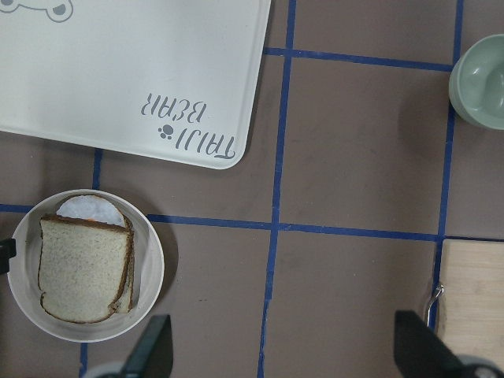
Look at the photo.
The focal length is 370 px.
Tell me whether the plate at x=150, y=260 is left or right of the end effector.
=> left
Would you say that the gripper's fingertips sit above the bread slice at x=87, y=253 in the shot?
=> no
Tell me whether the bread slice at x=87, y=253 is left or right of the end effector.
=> left
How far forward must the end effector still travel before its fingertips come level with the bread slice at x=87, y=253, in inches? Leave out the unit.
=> 11.4
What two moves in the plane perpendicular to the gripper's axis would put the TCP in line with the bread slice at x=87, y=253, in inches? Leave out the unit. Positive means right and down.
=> [-8.6, 2.2]
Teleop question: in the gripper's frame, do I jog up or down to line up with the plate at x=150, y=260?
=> down
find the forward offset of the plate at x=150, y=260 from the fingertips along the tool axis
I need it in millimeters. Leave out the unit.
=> 329
